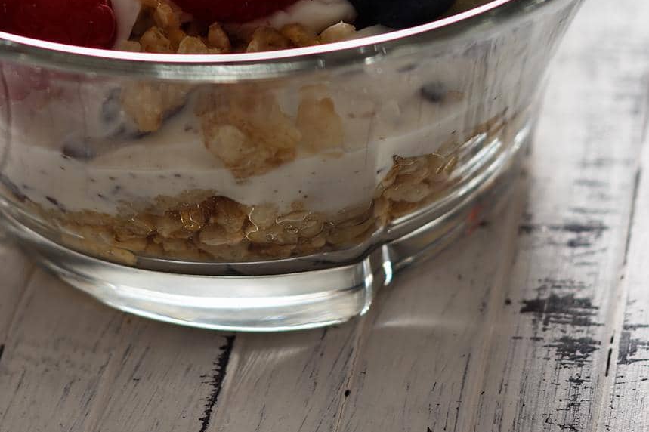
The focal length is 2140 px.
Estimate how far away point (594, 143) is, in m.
0.28
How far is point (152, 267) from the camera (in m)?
0.25
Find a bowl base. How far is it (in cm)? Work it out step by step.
Location: (277, 280)
Edges: (48, 270), (498, 205)
Size in pixels = sqrt((498 - 48)**2 + (270 - 205)**2) = 455 px
Physical size ~ 5.3 cm
Depth = focal length * physical size / size in pixels = 2140 * 5.3 / 455 = 24.9 cm
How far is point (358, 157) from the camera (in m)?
0.24
